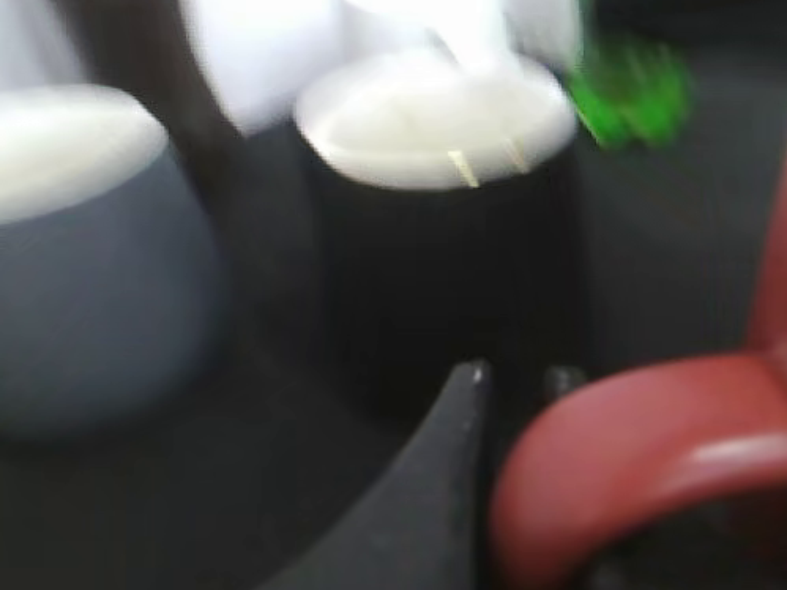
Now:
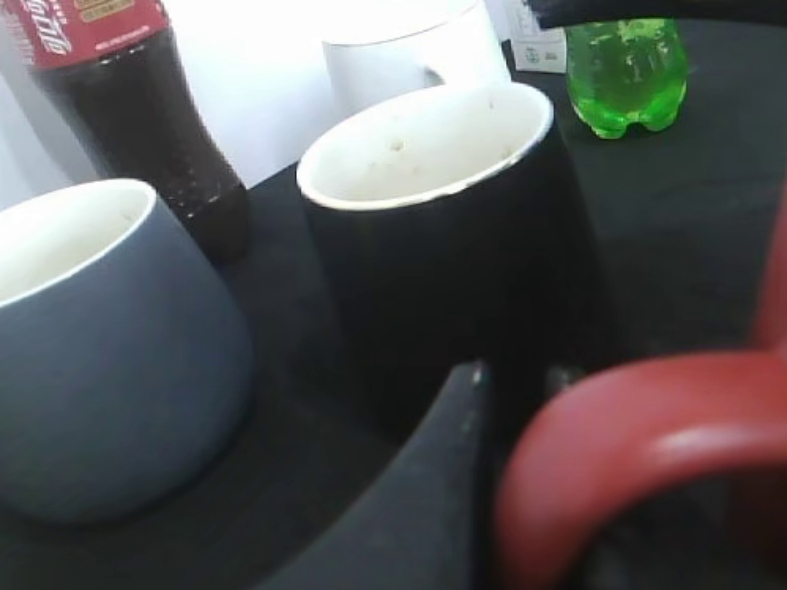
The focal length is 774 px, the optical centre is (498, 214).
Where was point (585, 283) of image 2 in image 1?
[577, 291]
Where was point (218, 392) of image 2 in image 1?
[193, 339]
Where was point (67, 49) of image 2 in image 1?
out of view
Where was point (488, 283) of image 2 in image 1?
[487, 278]
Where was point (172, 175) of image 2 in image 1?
[168, 111]
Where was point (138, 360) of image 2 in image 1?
[120, 297]
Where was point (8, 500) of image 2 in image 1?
out of view
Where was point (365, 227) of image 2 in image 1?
[376, 204]
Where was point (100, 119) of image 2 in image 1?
[104, 41]
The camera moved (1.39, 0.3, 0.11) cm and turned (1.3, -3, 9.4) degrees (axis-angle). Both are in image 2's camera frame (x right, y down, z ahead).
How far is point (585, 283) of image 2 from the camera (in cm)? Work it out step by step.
Same point in image 1: (577, 291)
Lens distortion: small
With the camera's turn undone = (577, 291) rotated by (-1.3, 3, -9.4) degrees = (631, 292)
Disparity in x = 631 - 585 = 46 px
Pixels from centre = 631 - 498 = 133 px
Depth = (focal length * move right - pixels from centre * move ahead) / disparity = (774 * 1.39 - 133 * 0.11) / 46 = (1075.86 - 14.63) / 46 = 1061.23 / 46 = 23.1 cm
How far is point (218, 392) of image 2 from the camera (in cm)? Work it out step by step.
Same point in image 1: (193, 339)
Lens distortion: small
With the camera's turn undone = (193, 339) rotated by (-1.3, 3, -9.4) degrees = (263, 399)
Disparity in x = 263 - 218 = 45 px
Pixels from centre = 263 - 498 = -235 px
Depth = (focal length * move right - pixels from centre * move ahead) / disparity = (774 * 1.39 - (-235) * 0.11) / 45 = (1075.86 - (-25.85)) / 45 = 1101.71 / 45 = 24.5 cm
